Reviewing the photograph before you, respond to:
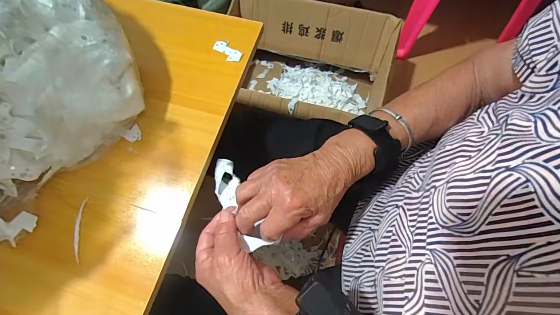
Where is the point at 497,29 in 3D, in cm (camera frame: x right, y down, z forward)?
(66.9, -39.4, 91.0)

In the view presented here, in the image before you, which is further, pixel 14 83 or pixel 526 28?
pixel 14 83

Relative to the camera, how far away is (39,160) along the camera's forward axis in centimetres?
31.9

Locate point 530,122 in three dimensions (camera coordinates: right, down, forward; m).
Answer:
(0.171, -0.024, 0.202)

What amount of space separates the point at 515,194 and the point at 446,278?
74mm

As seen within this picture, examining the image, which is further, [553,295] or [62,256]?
[62,256]

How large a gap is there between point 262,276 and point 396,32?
70.5 cm

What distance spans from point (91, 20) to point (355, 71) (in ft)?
2.382

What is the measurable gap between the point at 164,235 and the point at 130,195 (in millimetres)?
65

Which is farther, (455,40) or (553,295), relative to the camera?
(455,40)

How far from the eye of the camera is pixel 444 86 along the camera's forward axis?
333 mm

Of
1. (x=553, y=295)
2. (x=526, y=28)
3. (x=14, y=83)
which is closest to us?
(x=553, y=295)

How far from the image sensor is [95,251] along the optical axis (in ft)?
1.068

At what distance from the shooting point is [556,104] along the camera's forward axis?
190 millimetres

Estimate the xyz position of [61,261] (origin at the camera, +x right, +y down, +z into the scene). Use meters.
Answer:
(-0.239, 0.114, 0.324)

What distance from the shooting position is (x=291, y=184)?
29.2 centimetres

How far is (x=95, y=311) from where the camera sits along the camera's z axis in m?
0.308

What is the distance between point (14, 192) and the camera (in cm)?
33.6

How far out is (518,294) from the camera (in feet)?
0.544

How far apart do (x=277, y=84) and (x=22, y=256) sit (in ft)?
2.458

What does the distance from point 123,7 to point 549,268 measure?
1.807 feet

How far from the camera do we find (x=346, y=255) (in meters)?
0.371

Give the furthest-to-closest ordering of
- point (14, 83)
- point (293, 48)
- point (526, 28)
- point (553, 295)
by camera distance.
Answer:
1. point (293, 48)
2. point (14, 83)
3. point (526, 28)
4. point (553, 295)
